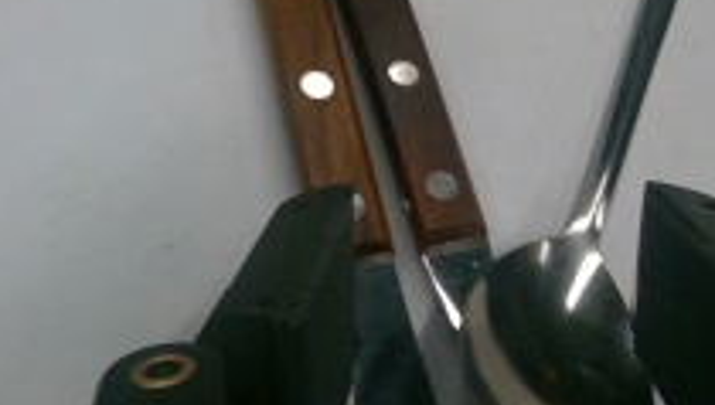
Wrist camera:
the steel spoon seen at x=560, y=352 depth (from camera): 4.5in
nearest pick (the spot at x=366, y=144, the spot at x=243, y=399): the spot at x=243, y=399
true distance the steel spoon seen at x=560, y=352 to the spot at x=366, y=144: 2.1in
